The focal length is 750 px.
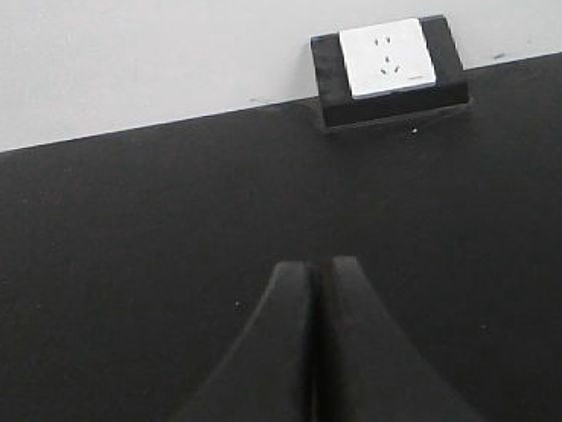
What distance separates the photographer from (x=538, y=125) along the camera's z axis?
0.669 meters

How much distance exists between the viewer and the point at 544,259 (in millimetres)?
508

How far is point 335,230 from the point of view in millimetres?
584

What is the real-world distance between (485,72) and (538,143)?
17.8cm

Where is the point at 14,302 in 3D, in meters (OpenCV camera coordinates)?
(-0.199, 0.067, 0.587)

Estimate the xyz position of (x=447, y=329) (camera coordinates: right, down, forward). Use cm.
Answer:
(10.2, 7.2, 46.9)

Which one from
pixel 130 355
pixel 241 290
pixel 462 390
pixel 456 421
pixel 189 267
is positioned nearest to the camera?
pixel 456 421

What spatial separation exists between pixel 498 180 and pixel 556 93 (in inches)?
6.71

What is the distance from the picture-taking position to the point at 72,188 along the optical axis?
73.4 cm

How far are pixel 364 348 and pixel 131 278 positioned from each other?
51.0 centimetres

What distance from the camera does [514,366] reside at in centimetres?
43.4

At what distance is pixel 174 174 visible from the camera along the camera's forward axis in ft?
2.352

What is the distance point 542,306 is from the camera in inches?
18.49

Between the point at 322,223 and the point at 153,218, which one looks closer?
the point at 322,223

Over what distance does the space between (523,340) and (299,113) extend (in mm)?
399

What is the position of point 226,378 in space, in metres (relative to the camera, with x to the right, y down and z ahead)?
(-0.006, 0.018, 0.086)

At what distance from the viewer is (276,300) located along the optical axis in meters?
0.103

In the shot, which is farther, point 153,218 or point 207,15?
point 207,15

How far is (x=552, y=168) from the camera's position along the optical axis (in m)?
0.604

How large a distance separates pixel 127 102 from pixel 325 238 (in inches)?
13.64

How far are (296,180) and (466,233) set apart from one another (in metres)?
0.174

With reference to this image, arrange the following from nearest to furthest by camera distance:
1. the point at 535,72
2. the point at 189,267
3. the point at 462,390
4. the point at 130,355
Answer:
1. the point at 462,390
2. the point at 130,355
3. the point at 189,267
4. the point at 535,72

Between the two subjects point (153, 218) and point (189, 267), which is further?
point (153, 218)
